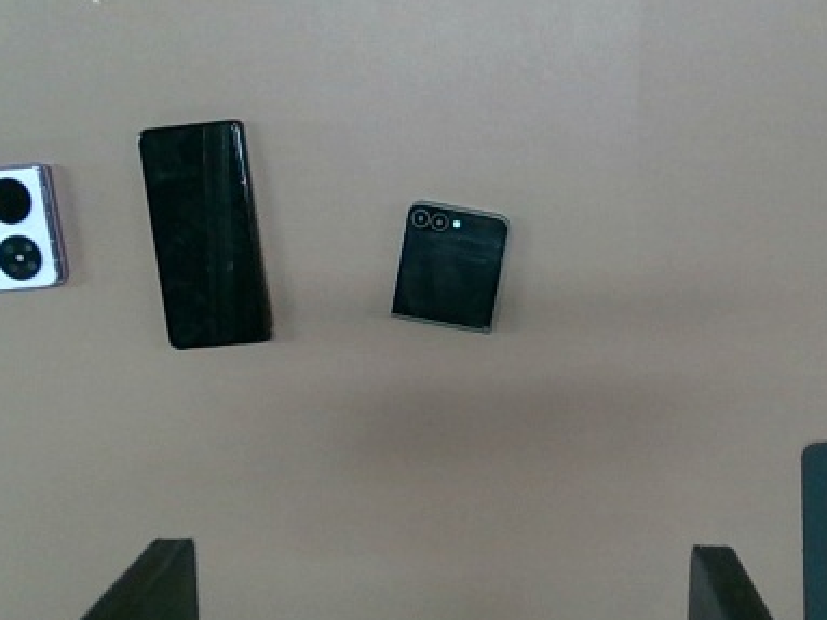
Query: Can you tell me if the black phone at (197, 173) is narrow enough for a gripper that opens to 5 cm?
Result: no
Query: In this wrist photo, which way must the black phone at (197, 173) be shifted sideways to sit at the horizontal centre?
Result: right
